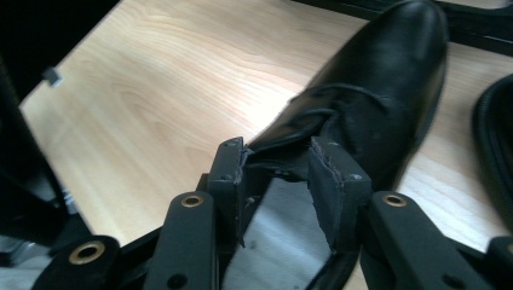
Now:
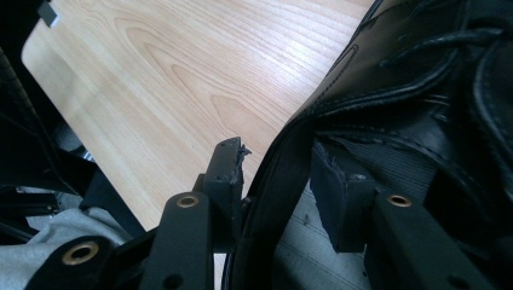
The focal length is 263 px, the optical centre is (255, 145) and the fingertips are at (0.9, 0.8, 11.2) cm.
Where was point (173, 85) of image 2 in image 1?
[155, 138]
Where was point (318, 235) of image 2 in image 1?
[262, 257]
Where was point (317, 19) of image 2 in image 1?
[271, 93]
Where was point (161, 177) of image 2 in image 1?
[136, 216]
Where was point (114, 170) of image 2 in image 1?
[92, 211]
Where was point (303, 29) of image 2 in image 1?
[260, 100]
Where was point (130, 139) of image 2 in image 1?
[111, 183]
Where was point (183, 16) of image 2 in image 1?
[168, 85]
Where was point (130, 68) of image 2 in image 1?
[119, 123]
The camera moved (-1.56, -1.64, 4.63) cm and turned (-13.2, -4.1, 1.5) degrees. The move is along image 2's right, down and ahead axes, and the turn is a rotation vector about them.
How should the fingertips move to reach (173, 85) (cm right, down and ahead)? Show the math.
Match in image 1: (155, 138)
Lens distortion: small
With the camera's turn undone = (155, 138) rotated by (13.2, 4.1, -1.5) degrees = (172, 79)
Parallax in y = 79 − 85 = -6 px, too small to triangulate
Estimated depth ≈ 24.6 cm
Right of the camera = (x − centre x) × depth / focal length = (173 − 255) × 24.6 / 263 = -7.7 cm
Down from the camera = (y − centre y) × depth / focal length = (85 − 145) × 24.6 / 263 = -5.6 cm
Offset = (right, down, depth) − fingertips = (-7.7, -5.6, 24.6) − (0.9, 0.8, 11.2) = (-8.6, -6.4, 13.4) cm
Would the fingertips close on that exact spot? no
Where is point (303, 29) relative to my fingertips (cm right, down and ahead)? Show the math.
Match in image 1: (260, 100)
Lens distortion: small
With the camera's turn undone = (260, 100) rotated by (13.2, 4.1, -1.5) degrees = (278, 33)
Parallax in x = 278 − 303 = -25 px
Pixels from centre = 278 − 255 = 23 px
Depth = (focal length × move right − pixels from centre × move ahead) / parallax = (263 × (-1.56) − 23 × 4.63) / (-25) = (-410.28 − 106.49) / (-25) = -516.77 / (-25) = 20.7 cm
Right of the camera = (x − centre x) × depth / focal length = (303 − 255) × 20.7 / 263 = 3.8 cm
Down from the camera = (y − centre y) × depth / focal length = (29 − 145) × 20.7 / 263 = -9.1 cm
Offset = (right, down, depth) − fingertips = (3.8, -9.1, 20.7) − (0.9, 0.8, 11.2) = (2.9, -9.9, 9.5) cm
Would the fingertips close on that exact spot? no
